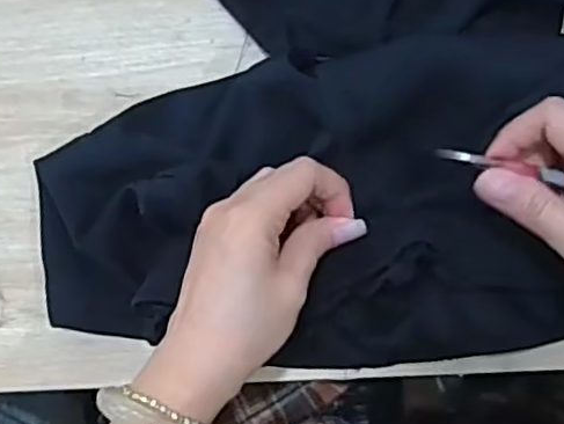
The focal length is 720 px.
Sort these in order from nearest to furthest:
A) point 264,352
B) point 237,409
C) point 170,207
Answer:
point 264,352
point 170,207
point 237,409

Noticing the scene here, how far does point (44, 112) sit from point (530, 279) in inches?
12.17

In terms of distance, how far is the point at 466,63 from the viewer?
421 mm

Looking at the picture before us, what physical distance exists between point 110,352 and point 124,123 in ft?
0.468

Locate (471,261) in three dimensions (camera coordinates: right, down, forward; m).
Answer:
(0.103, 0.027, 0.391)

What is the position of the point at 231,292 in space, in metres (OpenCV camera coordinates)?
(-0.024, 0.038, 0.338)

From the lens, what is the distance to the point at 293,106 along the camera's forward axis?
0.404 metres

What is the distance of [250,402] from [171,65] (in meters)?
0.222

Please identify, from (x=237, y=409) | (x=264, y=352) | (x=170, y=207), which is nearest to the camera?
(x=264, y=352)

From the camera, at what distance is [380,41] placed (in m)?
0.423

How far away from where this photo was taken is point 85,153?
0.436 m

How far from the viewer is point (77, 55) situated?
1.514ft

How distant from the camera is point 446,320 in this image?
1.287ft

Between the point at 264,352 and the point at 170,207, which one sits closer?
the point at 264,352

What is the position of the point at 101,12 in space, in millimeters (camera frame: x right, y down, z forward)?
(-117, -129, 466)

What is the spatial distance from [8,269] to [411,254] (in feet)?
0.819

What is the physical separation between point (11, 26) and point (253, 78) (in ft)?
0.563

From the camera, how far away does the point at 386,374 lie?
0.429 m

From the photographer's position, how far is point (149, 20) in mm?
464

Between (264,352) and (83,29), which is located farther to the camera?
(83,29)

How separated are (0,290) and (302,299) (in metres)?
0.207

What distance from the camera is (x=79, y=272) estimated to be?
426 mm
